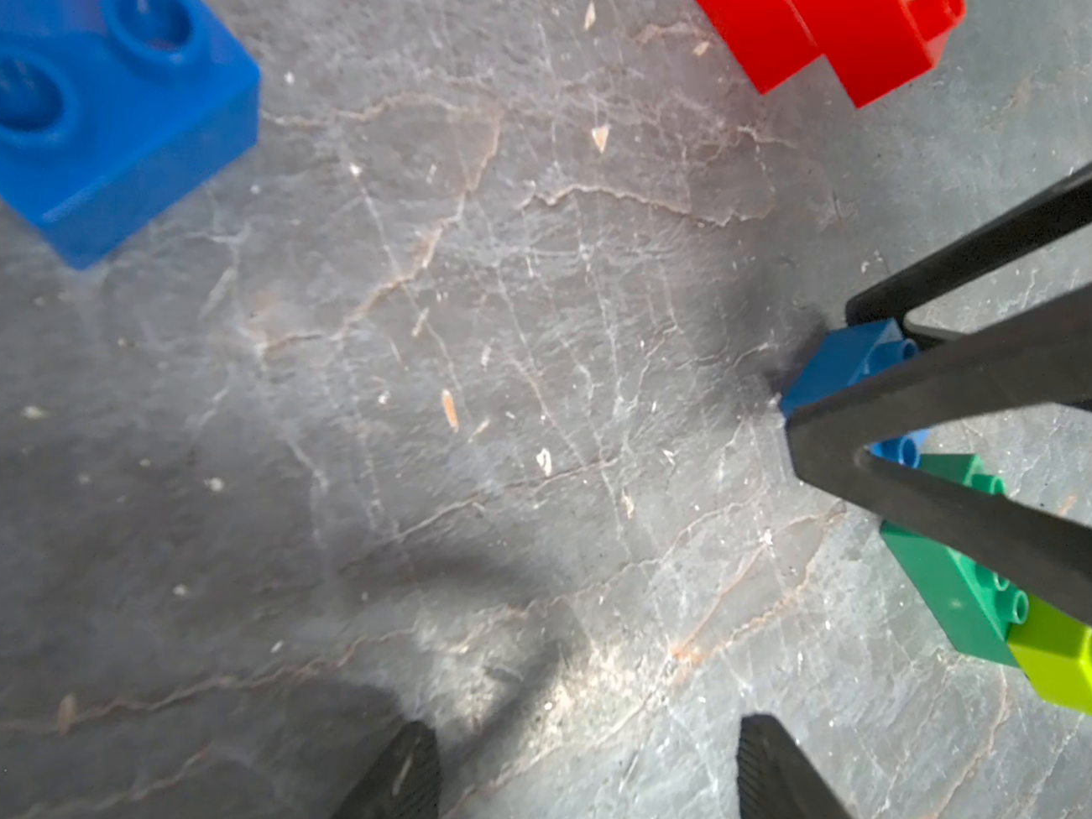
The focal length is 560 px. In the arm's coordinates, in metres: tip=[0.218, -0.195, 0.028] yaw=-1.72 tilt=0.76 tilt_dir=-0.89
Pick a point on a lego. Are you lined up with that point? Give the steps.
Lego: pixel (866, 7)
Going straight down, the gripper lands at: (532, 716)
Error right in the image ≈ 0.064 m
Error up in the image ≈ 0.140 m
Image right, in the arm's axes = (cos(yaw), sin(yaw)) = (cos(-1.72), sin(-1.72)) = (-0.149, -0.989)
Image up, in the arm's axes = (-sin(yaw), cos(yaw)) = (0.989, -0.149)
Move = error right × image right + error up × image up = 0.064 × (-0.149, -0.989) + 0.140 × (0.989, -0.149) = (0.129, -0.084) m
Goal = tip + move = (0.218, -0.195) + (0.129, -0.084) = (0.347, -0.279) m
Distance to move = √(0.129² + (-0.084)²) = 0.154 m
Lined up (within 0.02 m)? 0.154 ≥ 0.02, so no
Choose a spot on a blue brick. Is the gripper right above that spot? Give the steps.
Blue brick: pixel (860, 350)
Going straight down, the gripper lands at: (532, 716)
Error right in the image ≈ 0.085 m
Error up in the image ≈ 0.073 m
Image right, in the arm's axes = (cos(yaw), sin(yaw)) = (cos(-1.72), sin(-1.72)) = (-0.149, -0.989)
Image up, in the arm's axes = (-sin(yaw), cos(yaw)) = (0.989, -0.149)
Move = error right × image right + error up × image up = 0.085 × (-0.149, -0.989) + 0.073 × (0.989, -0.149) = (0.060, -0.095) m
Goal = tip + move = (0.218, -0.195) + (0.060, -0.095) = (0.278, -0.290) m
Distance to move = √(0.060² + (-0.095)²) = 0.112 m
Lined up (within 0.02 m)? 0.112 ≥ 0.02, so no
